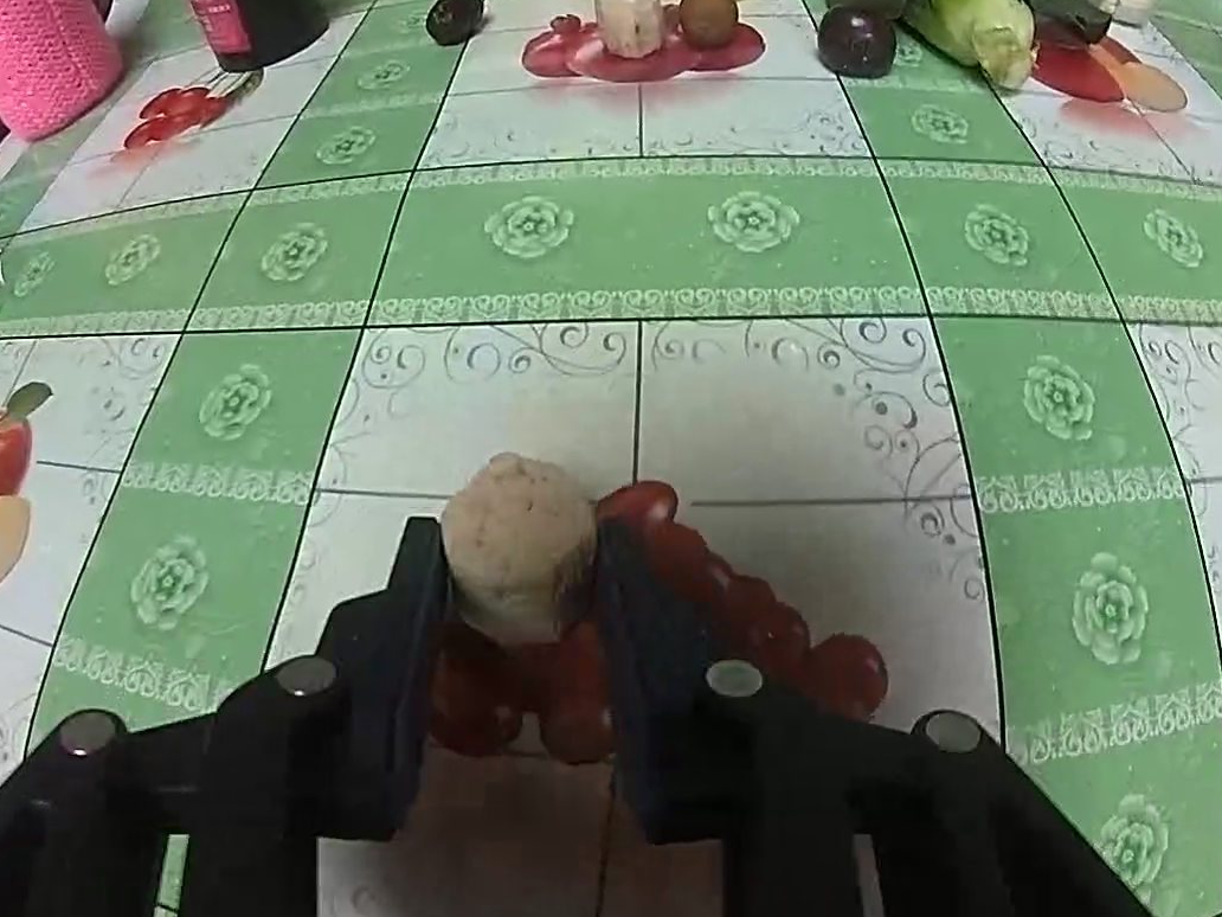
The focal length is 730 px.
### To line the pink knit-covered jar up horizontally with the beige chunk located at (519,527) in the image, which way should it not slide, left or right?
left

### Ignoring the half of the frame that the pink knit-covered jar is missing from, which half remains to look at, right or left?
left

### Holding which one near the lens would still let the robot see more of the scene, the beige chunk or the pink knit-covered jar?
the beige chunk

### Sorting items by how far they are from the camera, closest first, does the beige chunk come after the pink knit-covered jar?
no

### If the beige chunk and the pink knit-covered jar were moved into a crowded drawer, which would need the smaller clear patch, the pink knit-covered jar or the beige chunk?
the beige chunk

